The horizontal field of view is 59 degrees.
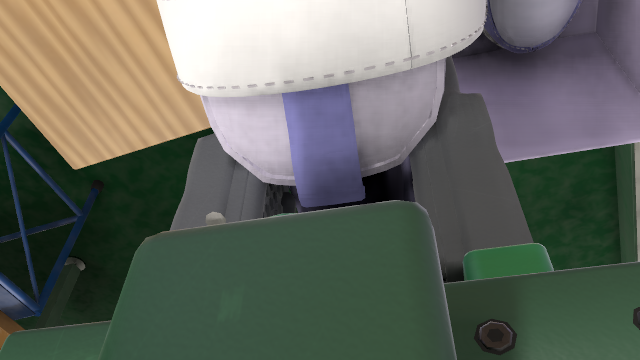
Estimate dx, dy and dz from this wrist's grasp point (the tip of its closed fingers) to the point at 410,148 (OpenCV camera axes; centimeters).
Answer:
(1.1, 1.7, -4.6)

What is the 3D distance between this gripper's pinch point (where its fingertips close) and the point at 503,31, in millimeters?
204

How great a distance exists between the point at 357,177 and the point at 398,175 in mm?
74

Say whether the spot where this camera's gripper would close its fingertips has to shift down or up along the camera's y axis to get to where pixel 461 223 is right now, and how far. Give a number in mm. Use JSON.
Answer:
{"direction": "down", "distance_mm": 31}

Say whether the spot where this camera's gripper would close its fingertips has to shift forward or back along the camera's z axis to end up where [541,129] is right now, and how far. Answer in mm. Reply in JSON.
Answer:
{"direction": "forward", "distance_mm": 158}

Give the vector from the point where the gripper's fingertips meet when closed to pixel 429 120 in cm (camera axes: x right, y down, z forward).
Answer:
(1.5, 1.2, -4.6)

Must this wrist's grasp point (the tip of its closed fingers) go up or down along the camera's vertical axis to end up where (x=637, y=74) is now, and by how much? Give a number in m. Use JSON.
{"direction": "up", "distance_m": 0.036}

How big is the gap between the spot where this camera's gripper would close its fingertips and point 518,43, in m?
0.21

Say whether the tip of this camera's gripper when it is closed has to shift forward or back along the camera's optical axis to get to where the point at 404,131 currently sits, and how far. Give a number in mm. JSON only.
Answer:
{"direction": "back", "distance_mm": 48}

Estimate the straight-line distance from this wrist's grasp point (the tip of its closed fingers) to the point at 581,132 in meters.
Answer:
0.20

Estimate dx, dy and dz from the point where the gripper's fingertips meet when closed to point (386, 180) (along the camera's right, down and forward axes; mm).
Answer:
(16, 24, 35)

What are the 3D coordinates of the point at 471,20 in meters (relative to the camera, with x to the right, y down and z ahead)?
(0.029, -0.030, 0.107)

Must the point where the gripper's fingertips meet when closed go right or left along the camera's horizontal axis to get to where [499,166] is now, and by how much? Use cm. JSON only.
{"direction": "right", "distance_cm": 2.6}

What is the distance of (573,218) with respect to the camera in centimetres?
163.9

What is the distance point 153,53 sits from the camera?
1.304 feet

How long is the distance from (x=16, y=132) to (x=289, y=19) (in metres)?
1.61

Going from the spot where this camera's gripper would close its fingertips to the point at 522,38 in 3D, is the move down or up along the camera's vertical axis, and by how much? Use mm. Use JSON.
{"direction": "up", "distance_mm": 58}

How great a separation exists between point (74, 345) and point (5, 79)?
40.1cm

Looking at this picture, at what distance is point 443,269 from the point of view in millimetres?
90

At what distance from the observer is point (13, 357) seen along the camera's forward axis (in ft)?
0.26
